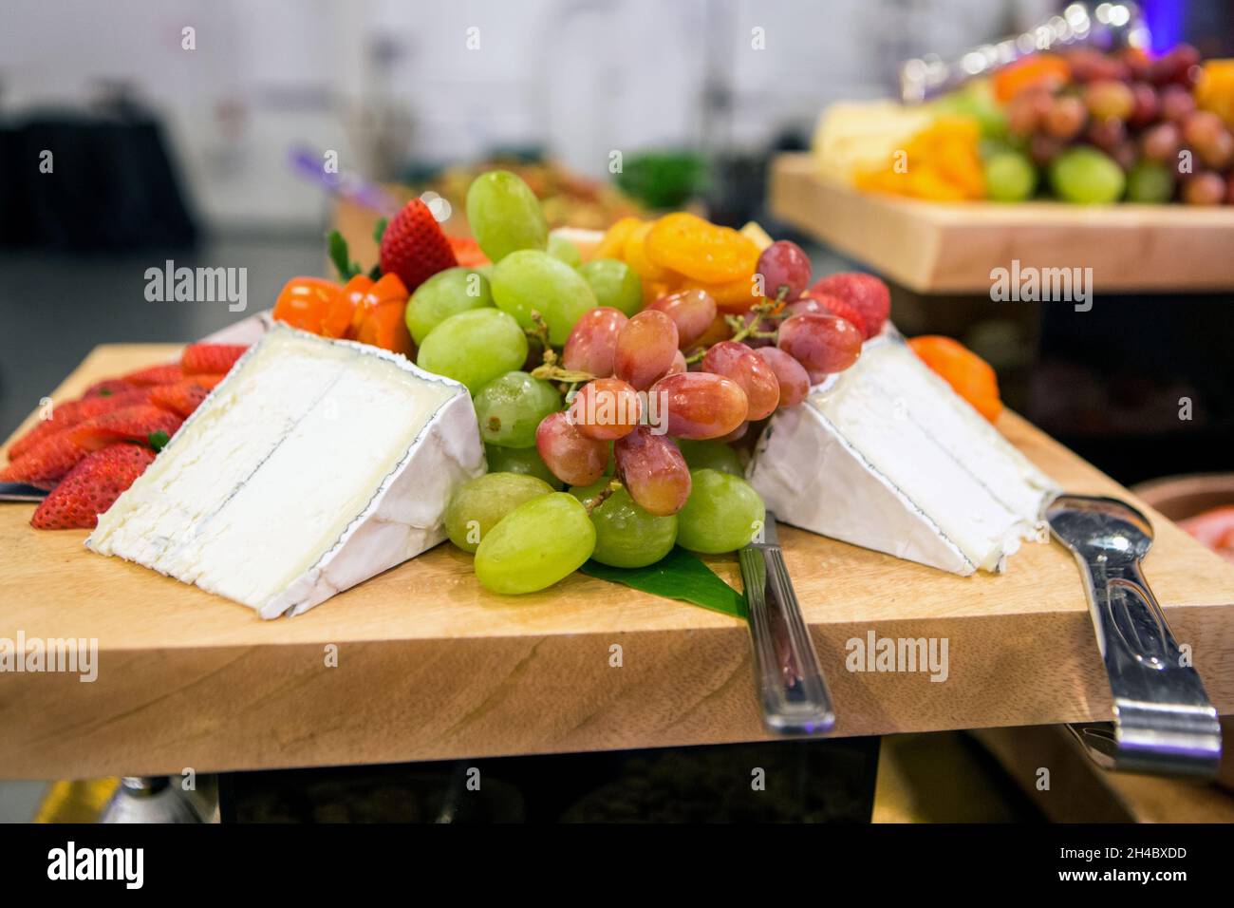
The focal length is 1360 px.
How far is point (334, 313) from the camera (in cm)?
42.6
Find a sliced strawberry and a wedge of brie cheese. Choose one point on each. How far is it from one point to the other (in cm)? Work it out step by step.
Sliced strawberry: pixel (77, 416), depth: about 44.3 cm
Wedge of brie cheese: pixel (301, 475), depth: about 37.6 cm
Gap across the image: about 9.1 cm
Depth gap = 44.3 - 37.6 = 6.7 cm
Straight-line distance = sqrt(gap across the image^2 + depth gap^2) = sqrt(9.1^2 + 6.7^2) = 11.3 cm
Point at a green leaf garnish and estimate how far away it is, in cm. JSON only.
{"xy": [677, 582], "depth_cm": 37.6}
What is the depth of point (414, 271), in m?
0.434
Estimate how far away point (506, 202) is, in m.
0.431
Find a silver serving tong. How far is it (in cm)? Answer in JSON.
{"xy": [1134, 649], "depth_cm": 35.6}
